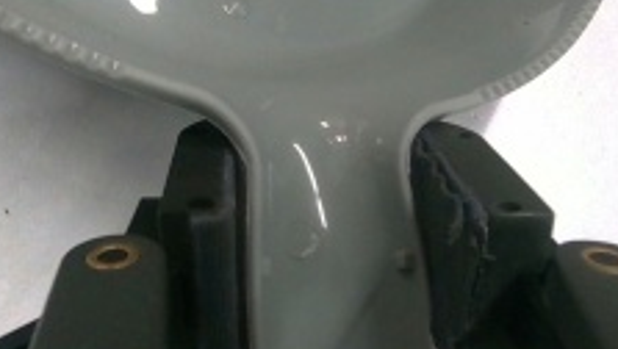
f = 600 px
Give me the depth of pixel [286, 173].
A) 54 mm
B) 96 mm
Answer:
B)
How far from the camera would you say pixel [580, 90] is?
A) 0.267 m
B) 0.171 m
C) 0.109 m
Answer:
B)
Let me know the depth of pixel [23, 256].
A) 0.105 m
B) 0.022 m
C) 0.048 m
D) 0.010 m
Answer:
A)
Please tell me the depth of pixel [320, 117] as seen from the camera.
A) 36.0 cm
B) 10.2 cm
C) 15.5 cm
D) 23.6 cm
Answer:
B)
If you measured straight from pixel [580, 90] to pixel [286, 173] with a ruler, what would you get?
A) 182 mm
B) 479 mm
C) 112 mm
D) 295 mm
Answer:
C)
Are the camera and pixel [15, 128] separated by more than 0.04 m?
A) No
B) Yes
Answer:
B)
